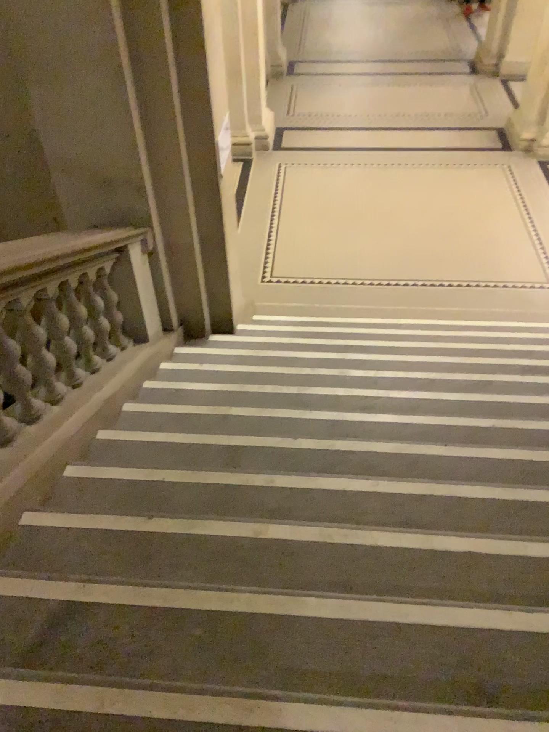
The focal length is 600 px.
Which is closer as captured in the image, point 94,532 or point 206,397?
point 94,532

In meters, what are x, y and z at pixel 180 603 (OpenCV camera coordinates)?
(-0.26, 0.67, 1.66)

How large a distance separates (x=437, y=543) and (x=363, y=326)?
2.85m

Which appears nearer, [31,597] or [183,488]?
[31,597]

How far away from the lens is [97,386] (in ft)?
9.71

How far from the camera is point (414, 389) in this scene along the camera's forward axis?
342 cm

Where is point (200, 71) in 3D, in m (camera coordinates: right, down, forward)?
(-0.40, -1.56, 3.29)

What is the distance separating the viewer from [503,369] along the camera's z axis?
369 centimetres

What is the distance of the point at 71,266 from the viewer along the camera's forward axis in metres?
2.75

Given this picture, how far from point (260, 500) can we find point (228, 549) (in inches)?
13.0

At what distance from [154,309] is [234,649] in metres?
2.64

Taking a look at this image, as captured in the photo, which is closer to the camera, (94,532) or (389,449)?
(94,532)

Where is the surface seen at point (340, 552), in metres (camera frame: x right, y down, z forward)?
(0.21, 0.62, 1.94)

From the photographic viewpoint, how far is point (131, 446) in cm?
268

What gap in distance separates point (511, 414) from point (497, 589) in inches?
56.8

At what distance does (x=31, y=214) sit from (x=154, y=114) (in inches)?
39.9

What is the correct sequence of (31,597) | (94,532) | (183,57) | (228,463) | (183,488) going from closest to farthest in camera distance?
(31,597) < (94,532) < (183,488) < (228,463) < (183,57)

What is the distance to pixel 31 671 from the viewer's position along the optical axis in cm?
143

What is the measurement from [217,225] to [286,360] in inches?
39.5

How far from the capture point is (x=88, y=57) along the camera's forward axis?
9.68ft

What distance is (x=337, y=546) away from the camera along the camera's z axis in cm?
197

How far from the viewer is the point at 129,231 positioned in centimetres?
321

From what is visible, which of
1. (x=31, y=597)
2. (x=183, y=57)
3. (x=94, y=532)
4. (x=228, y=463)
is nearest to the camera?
(x=31, y=597)
